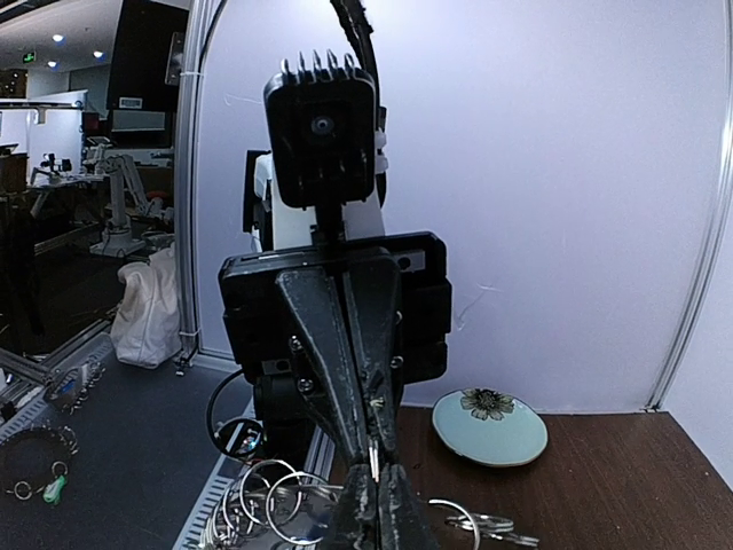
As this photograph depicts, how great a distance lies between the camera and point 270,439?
0.49m

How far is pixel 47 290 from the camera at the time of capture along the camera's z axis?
235.3 cm

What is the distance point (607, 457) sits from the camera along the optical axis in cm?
52.6

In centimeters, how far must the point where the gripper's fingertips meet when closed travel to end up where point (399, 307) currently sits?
6.4

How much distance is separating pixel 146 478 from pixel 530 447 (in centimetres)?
56.6

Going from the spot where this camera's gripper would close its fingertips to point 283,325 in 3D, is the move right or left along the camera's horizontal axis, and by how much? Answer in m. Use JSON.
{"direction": "left", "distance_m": 0.039}

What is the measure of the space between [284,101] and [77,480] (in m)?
0.55

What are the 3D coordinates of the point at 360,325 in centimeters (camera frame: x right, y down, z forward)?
(-0.4, 1.8, 12.6)

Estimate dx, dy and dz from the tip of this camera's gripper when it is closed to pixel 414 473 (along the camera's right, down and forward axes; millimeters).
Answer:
(58, 230, 406)

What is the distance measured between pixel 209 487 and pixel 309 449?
15.6 centimetres

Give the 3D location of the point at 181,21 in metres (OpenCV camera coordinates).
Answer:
(-0.380, -0.501, 0.601)

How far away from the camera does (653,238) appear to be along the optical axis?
60.7 cm

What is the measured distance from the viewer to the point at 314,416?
0.15 meters

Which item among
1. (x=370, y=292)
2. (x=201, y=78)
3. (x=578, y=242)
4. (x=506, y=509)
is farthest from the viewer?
(x=578, y=242)

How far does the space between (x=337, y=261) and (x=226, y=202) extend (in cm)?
55.1

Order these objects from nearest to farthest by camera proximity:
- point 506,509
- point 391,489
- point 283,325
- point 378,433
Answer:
point 391,489
point 378,433
point 283,325
point 506,509

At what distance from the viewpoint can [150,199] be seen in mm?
1097

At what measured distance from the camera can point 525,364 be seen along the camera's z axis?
69.6cm

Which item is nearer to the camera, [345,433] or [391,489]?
[391,489]

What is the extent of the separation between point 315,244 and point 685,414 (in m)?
0.86

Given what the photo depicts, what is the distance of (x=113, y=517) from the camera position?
332 millimetres

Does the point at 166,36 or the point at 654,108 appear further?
the point at 166,36

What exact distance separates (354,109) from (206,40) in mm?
607

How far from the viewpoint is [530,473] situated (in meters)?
0.50

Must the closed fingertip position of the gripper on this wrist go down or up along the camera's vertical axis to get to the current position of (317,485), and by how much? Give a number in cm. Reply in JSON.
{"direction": "down", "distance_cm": 21.9}

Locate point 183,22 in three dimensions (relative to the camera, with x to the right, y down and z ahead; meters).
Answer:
(-0.376, -0.500, 0.605)

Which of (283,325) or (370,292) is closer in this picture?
(370,292)
